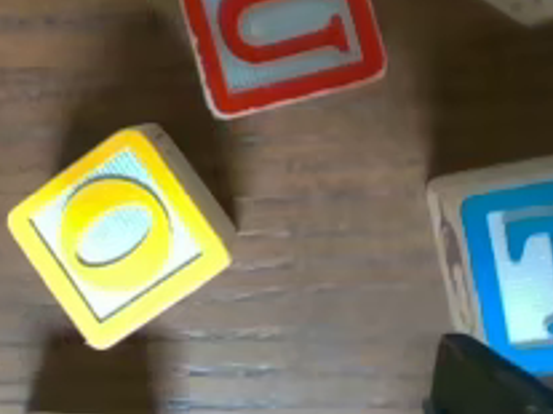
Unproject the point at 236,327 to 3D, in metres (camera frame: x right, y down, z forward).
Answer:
(-0.009, 0.024, 0.183)

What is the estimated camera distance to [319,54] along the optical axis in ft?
0.48

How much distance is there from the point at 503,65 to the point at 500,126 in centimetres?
1.2

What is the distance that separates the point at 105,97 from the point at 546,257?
3.42 inches

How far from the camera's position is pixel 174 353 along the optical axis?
18.3 centimetres

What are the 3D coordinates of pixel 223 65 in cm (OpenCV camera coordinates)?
(-0.9, -2.4, 14.7)

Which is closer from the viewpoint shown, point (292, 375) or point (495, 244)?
point (495, 244)

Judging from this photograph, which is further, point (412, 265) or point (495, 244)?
point (412, 265)

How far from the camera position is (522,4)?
0.16m

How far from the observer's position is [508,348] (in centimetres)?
15.2

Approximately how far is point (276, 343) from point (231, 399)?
0.60 inches

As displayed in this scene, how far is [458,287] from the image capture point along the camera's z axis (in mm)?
167

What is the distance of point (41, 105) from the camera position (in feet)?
0.58

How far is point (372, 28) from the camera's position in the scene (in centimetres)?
14.6

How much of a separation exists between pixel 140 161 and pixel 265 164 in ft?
0.12

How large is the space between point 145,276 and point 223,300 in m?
0.03

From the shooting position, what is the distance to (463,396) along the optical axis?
3.84 inches

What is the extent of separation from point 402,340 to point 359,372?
0.01 metres

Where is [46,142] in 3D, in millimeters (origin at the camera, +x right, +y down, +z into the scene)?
(-48, -13, 178)

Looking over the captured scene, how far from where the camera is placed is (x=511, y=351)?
6.00 inches
